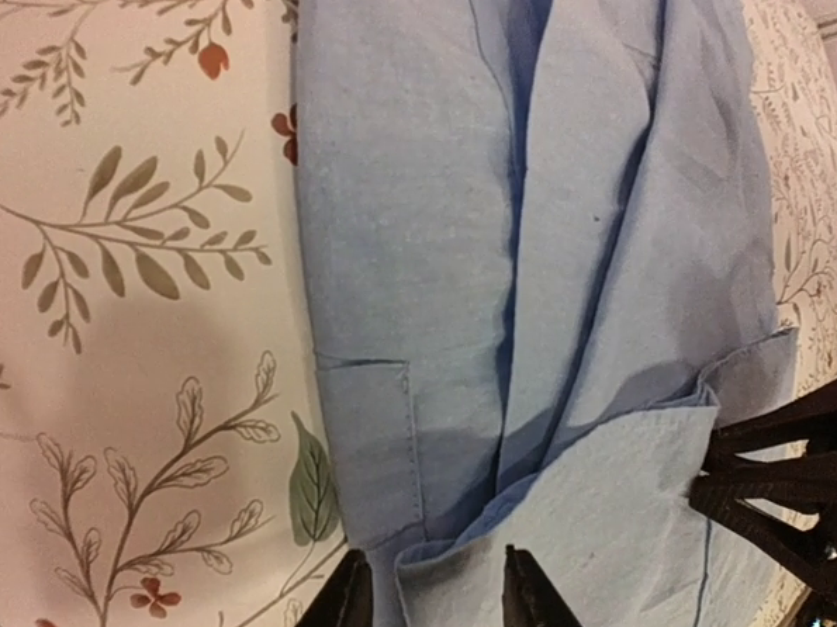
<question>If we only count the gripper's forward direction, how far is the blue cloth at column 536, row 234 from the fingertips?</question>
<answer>0.070 m ahead.</answer>
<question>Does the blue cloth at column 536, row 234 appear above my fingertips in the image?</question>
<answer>Yes.</answer>
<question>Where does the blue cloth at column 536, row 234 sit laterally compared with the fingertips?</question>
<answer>That's 0.028 m to the right.</answer>
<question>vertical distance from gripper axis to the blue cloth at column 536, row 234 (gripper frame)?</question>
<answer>Estimate: 0.053 m up.</answer>
